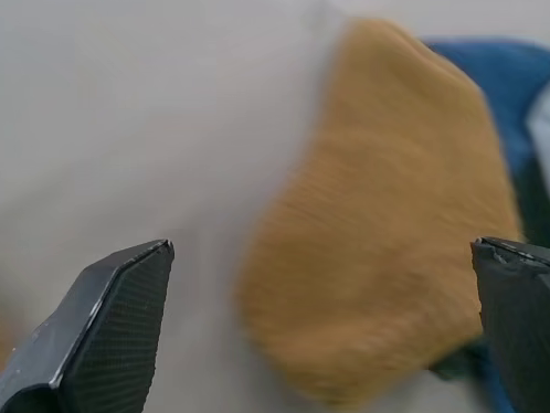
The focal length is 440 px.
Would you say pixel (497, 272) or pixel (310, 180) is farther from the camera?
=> pixel (310, 180)
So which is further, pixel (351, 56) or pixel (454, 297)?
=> pixel (351, 56)
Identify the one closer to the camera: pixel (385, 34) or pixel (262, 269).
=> pixel (262, 269)
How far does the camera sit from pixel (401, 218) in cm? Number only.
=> 13.3
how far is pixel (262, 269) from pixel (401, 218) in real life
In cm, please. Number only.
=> 4.6
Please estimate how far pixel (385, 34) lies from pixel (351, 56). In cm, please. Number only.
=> 1.8
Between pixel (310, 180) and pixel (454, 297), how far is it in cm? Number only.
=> 5.6
